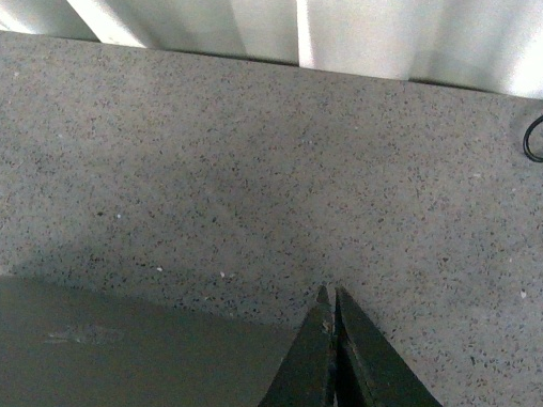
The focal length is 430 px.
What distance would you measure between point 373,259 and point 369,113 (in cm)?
12.0

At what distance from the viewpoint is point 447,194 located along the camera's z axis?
1.019ft

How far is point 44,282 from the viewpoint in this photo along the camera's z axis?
0.331m

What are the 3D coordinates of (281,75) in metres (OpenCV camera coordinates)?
(0.009, -0.111, 0.366)

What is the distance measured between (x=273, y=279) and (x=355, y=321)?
22.6 cm

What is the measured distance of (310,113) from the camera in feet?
1.148

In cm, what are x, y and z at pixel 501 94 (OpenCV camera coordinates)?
(18.5, -8.8, 33.3)

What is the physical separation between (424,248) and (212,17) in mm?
280

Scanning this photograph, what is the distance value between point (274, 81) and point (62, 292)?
0.237 m

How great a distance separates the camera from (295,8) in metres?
0.320

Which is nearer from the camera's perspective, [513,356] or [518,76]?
[513,356]

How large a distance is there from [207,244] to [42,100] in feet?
0.707

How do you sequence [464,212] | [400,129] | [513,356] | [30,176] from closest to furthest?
[513,356], [464,212], [400,129], [30,176]

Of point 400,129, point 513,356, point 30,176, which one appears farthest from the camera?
point 30,176

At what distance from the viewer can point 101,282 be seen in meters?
0.325

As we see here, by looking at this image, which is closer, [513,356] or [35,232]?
[513,356]

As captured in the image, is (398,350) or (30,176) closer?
(398,350)

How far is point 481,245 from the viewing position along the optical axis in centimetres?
29.5

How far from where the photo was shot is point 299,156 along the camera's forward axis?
0.338 metres

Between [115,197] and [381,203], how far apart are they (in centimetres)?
21.0

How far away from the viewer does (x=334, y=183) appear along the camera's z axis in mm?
326

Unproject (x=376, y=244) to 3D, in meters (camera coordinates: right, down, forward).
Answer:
(0.076, 0.029, 0.306)

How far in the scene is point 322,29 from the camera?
31.1 centimetres
